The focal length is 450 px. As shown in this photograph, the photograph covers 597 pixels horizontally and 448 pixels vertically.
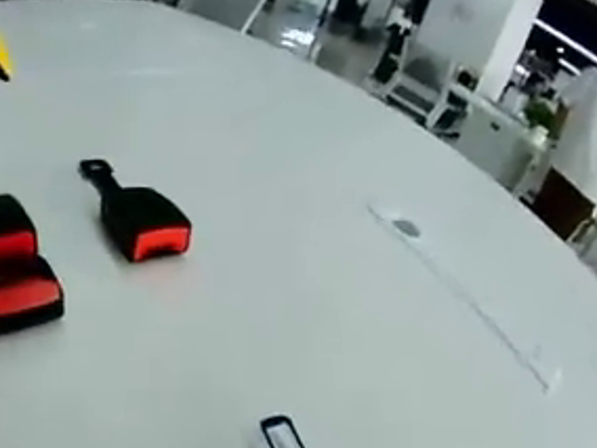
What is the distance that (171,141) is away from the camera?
501 millimetres

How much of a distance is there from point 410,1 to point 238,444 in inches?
214.40

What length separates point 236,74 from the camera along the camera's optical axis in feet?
2.899

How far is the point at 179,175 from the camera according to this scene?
0.438m

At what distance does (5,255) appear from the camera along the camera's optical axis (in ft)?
0.773

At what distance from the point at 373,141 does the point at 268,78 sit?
0.952ft

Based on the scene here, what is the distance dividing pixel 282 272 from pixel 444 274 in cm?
21.8

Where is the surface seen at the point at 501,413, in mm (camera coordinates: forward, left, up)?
(336, -186, -146)

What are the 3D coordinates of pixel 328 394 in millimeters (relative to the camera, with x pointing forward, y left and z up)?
(275, -23, -108)

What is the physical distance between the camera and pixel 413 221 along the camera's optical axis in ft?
1.859

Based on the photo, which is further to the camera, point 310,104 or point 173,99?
point 310,104

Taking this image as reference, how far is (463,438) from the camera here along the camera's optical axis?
0.962ft

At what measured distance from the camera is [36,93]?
0.522 meters

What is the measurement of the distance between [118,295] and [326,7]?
17.279ft

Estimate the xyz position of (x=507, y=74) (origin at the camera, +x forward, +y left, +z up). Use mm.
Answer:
(4584, -2501, 1820)

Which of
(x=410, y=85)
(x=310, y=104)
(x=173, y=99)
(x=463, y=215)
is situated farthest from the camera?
(x=410, y=85)

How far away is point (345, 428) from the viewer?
0.845ft

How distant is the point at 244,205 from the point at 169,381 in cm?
22.7

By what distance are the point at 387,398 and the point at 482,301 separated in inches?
9.41

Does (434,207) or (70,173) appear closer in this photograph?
(70,173)

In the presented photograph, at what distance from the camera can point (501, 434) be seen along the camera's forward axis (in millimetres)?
314

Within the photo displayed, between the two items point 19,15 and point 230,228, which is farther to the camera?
point 19,15

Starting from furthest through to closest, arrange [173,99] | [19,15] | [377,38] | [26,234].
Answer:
[377,38] → [19,15] → [173,99] → [26,234]
